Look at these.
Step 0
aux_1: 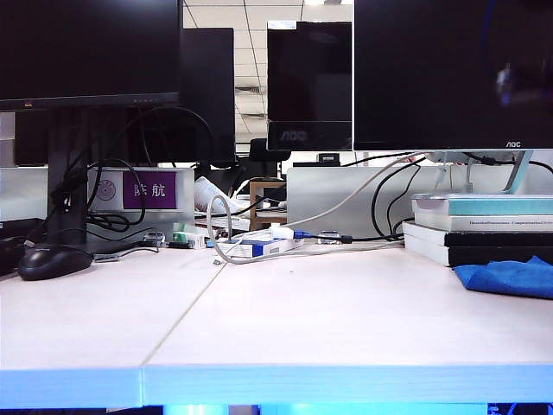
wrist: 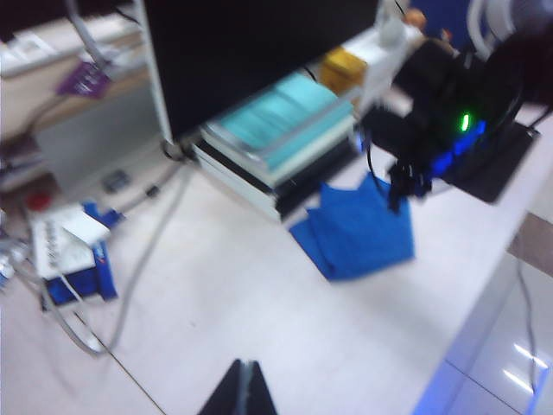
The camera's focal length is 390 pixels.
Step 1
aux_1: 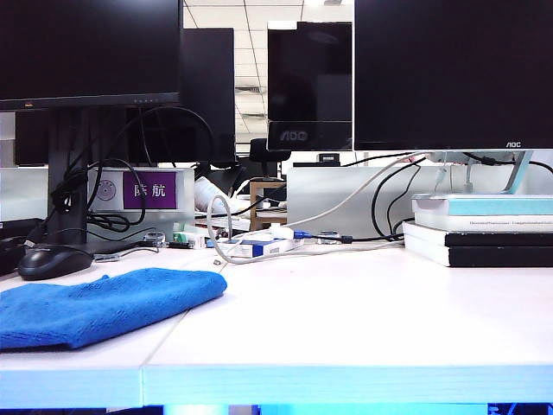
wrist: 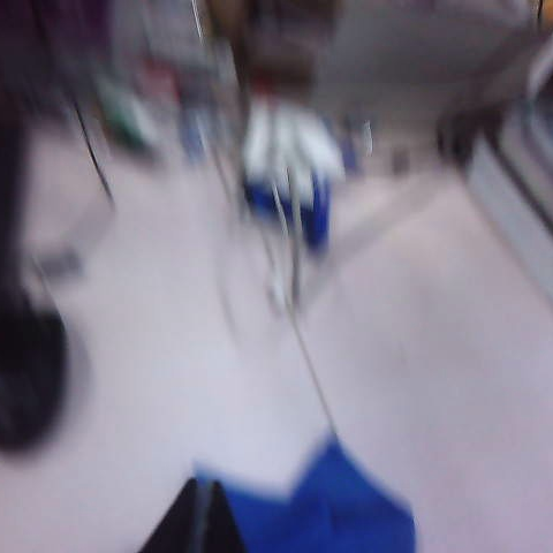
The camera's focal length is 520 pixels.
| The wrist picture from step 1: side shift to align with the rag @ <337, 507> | 6.5 centimetres right |
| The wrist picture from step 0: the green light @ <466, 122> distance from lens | 39.3 centimetres |
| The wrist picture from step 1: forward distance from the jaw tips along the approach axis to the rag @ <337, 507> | 17.9 centimetres |
